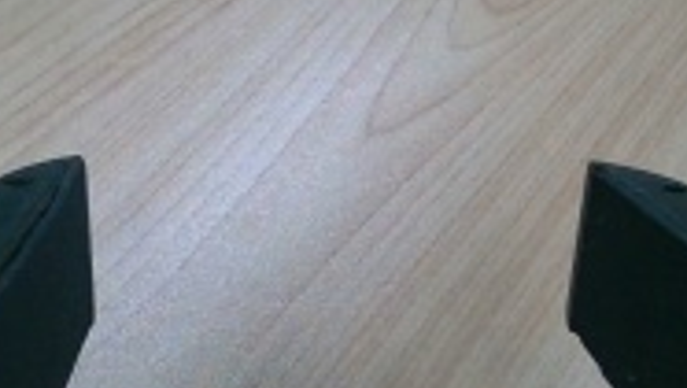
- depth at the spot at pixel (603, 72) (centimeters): 17.6
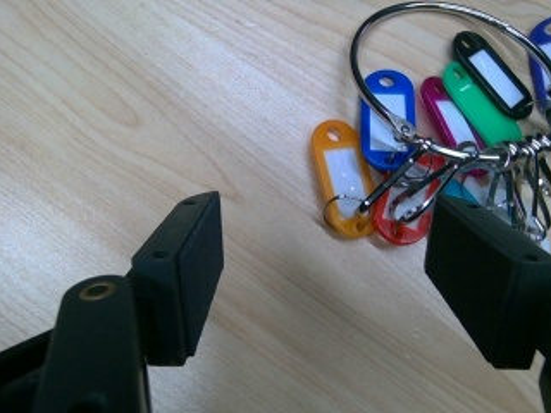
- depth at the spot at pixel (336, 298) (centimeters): 14.2
